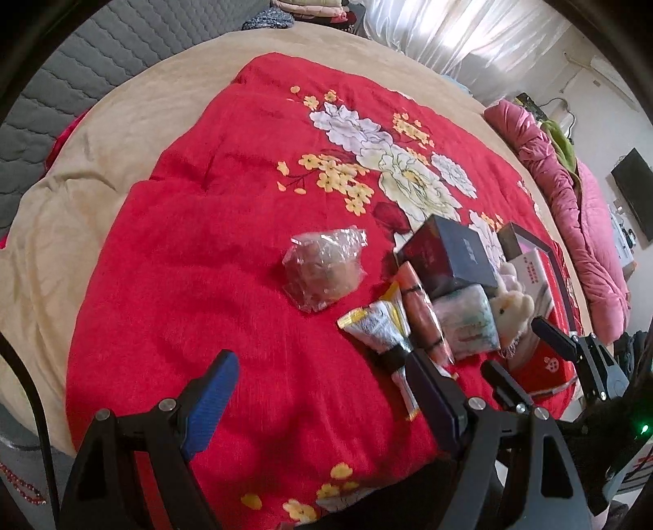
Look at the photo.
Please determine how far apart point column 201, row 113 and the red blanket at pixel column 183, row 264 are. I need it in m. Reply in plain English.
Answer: It comes to 0.248 meters.
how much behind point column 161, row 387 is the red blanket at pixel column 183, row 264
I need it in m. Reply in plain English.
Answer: Roughly 0.039 meters farther from the camera.
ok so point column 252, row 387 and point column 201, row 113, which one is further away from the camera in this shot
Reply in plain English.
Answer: Point column 201, row 113 is the more distant one.
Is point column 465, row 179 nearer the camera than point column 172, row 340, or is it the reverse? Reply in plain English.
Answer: Point column 172, row 340, by the look of it.
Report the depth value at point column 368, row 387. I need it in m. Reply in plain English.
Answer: It's about 0.190 meters away.
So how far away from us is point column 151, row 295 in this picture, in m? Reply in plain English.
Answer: 0.156 meters from the camera.
